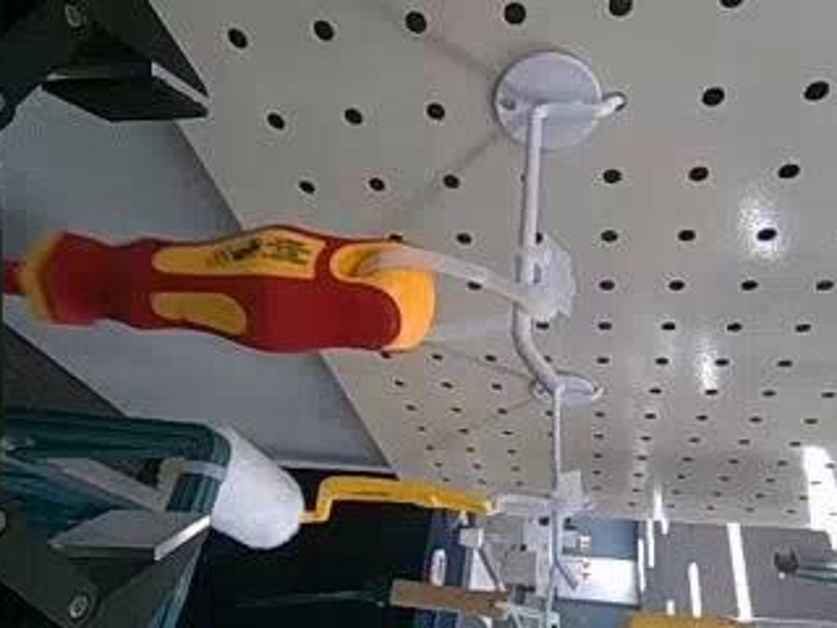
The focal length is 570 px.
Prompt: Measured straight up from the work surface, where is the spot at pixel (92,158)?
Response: 0.000 m

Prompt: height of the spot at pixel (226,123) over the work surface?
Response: 0.029 m

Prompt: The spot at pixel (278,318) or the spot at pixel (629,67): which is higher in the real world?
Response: The spot at pixel (278,318)

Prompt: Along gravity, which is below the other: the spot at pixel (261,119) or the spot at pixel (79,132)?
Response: The spot at pixel (79,132)

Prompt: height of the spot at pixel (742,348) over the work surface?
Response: 0.030 m

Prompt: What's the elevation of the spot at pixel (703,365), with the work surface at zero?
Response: 0.030 m

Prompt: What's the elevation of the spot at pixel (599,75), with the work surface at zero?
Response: 0.030 m

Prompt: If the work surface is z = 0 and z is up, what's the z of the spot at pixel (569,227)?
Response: 0.030 m

